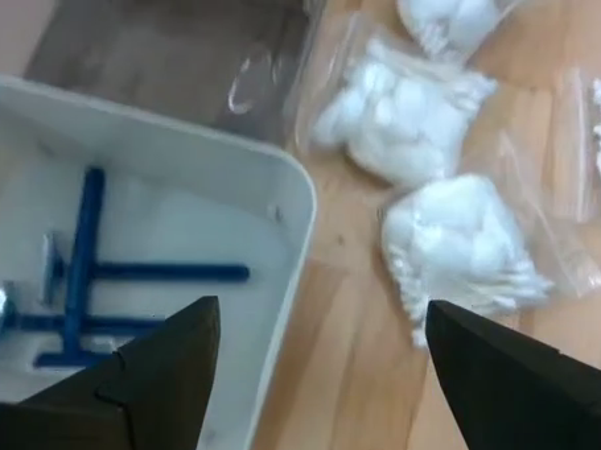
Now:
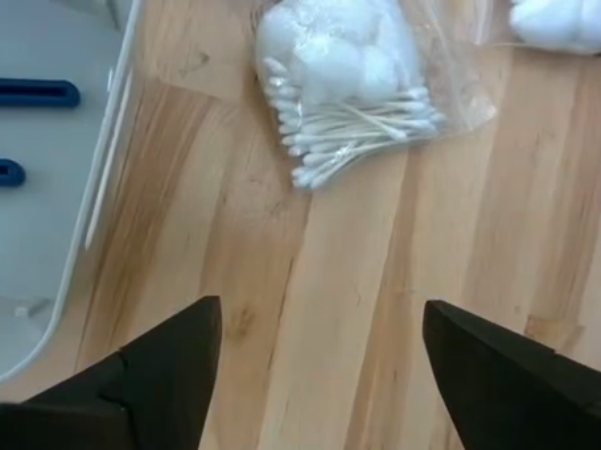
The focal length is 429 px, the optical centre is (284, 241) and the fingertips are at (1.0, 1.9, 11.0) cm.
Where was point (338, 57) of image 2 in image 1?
[450, 245]
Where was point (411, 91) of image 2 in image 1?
[517, 266]
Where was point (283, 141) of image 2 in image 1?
[404, 307]
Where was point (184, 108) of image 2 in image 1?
[324, 280]
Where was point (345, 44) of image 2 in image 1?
[455, 234]
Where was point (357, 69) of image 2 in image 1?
[467, 252]
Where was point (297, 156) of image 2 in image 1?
[416, 320]
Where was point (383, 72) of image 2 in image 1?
[490, 253]
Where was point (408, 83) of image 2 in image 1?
[514, 259]
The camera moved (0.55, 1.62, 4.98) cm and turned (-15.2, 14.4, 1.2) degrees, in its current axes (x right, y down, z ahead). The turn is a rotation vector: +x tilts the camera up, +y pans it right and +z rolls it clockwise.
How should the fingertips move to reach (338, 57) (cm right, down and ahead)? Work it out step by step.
In image 1: (450, 245)
Lens distortion: small
Without the rotation = (450, 245) rotated by (15.2, -14.4, -1.2) degrees = (337, 129)
Parallax in y = 129 - 57 = 72 px
Pixels from centre = 129 - 241 = -112 px
Depth = (focal length * move down - pixels from centre * move ahead) / parallax = (429 * 1.62 - (-112) * 4.98) / 72 = (694.98 - (-557.76)) / 72 = 1252.74 / 72 = 17.4 cm
Right of the camera = (x - centre x) * depth / focal length = (338 - 284) * 17.4 / 429 = 2.2 cm
Down from the camera = (y - centre y) * depth / focal length = (57 - 241) * 17.4 / 429 = -7.5 cm
Offset = (right, down, depth) - fingertips = (2.2, -7.5, 17.4) - (1.0, 1.9, 11.0) = (1.2, -9.4, 6.4) cm
Is that point where the fingertips would close? no
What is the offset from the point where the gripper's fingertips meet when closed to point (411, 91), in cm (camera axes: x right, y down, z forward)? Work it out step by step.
In image 1: (517, 266)
Lens distortion: small
Without the rotation = (517, 266) rotated by (15.2, -14.4, -1.2) degrees = (394, 150)
Parallax in y = 150 - 91 = 59 px
Pixels from centre = 150 - 241 = -91 px
Depth = (focal length * move down - pixels from centre * move ahead) / parallax = (429 * 1.62 - (-91) * 4.98) / 59 = (694.98 - (-453.18)) / 59 = 1148.16 / 59 = 19.5 cm
Right of the camera = (x - centre x) * depth / focal length = (411 - 284) * 19.5 / 429 = 5.8 cm
Down from the camera = (y - centre y) * depth / focal length = (91 - 241) * 19.5 / 429 = -6.8 cm
Offset = (right, down, depth) - fingertips = (5.8, -6.8, 19.5) - (1.0, 1.9, 11.0) = (4.8, -8.7, 8.5) cm
Is that point where the fingertips would close? no
